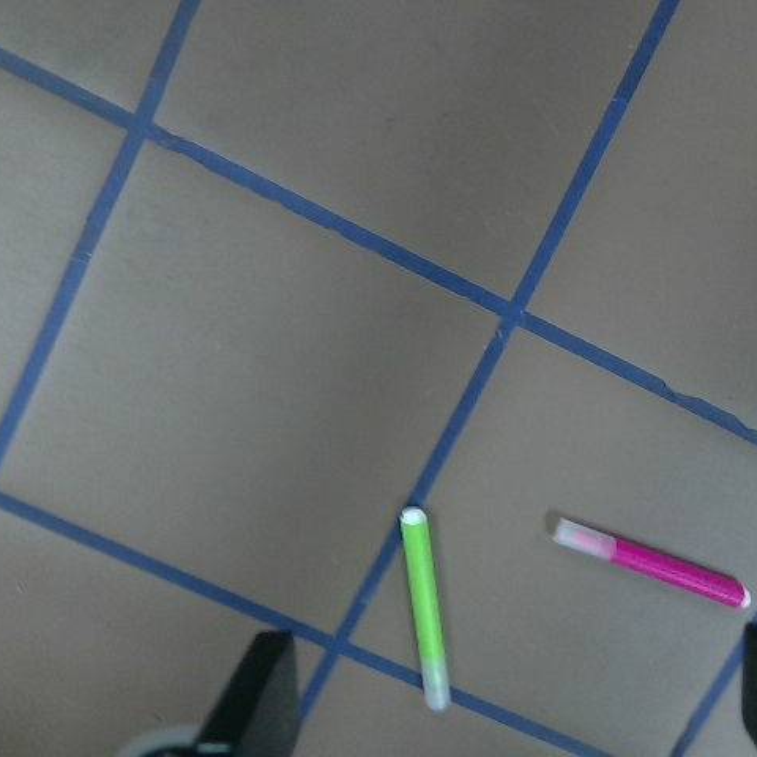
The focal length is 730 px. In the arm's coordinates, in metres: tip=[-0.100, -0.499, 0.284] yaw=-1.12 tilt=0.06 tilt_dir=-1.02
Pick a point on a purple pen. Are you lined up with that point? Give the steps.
Purple pen: pixel (726, 590)
Where the gripper would land: (455, 424)
Error right in the picture: about 0.168 m
Error up in the picture: about -0.110 m
Picture right, in the arm's axes = (cos(yaw), sin(yaw)) = (cos(-1.12), sin(-1.12)) = (0.436, -0.900)
Picture up, in the arm's axes = (-sin(yaw), cos(yaw)) = (0.900, 0.436)
Move = error right * picture right + error up * picture up = 0.168 * (0.436, -0.900) + (-0.110) * (0.900, 0.436) = (-0.026, -0.199) m
Goal = tip + move = (-0.100, -0.499) + (-0.026, -0.199) = (-0.126, -0.698) m
Distance to move = sqrt((-0.026)^2 + (-0.199)^2) = 0.201 m
Lined up (within 0.02 m)? 0.201 >= 0.02, so no
